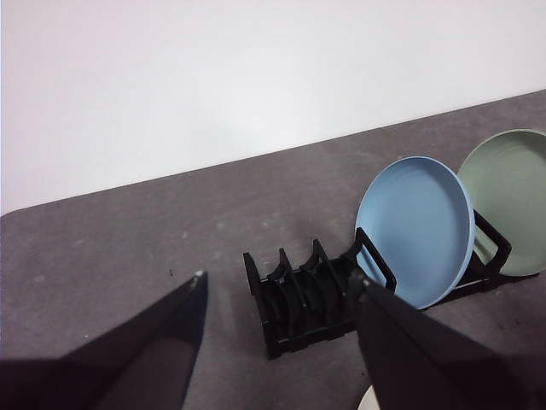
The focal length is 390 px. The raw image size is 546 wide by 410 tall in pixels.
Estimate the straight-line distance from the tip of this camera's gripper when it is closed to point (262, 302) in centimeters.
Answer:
36.3

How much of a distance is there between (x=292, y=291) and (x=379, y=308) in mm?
461

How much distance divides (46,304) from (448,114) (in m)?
0.930

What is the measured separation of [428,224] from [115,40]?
1.954 feet

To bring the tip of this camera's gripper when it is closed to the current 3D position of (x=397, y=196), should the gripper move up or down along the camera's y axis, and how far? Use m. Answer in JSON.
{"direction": "up", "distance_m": 0.040}

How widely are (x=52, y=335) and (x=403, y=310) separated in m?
0.595

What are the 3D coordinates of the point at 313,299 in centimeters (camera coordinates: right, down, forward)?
(4.8, 13.2, 54.5)

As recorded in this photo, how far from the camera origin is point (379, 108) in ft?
2.993

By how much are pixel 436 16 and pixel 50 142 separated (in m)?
0.817

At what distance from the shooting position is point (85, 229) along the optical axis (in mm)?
726

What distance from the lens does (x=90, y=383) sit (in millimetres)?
65

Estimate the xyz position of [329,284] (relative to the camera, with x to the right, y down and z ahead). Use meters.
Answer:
(0.073, 0.115, 0.562)

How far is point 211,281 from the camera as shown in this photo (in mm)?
609

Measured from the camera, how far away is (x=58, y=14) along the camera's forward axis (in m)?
0.631

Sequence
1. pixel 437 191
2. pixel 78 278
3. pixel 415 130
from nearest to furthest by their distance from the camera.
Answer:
pixel 437 191 < pixel 78 278 < pixel 415 130

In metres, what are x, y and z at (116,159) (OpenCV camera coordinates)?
(-0.335, -0.095, 0.799)

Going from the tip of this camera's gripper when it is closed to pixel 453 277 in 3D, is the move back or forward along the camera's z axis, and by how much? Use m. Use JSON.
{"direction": "forward", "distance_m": 0.312}

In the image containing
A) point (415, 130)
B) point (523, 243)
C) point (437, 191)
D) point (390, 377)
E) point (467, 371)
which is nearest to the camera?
point (467, 371)

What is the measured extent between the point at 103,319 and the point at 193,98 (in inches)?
17.28

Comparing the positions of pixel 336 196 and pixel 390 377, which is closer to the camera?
pixel 390 377

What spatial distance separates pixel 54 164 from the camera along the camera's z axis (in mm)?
768

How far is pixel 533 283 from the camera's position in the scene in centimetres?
56.4

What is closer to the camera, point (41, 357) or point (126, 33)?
point (41, 357)

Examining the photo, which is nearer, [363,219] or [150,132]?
[363,219]

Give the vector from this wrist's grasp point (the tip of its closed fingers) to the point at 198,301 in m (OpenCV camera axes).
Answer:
(-0.024, 0.002, -0.017)

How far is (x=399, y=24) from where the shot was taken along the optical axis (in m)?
0.806

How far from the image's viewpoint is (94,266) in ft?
2.135
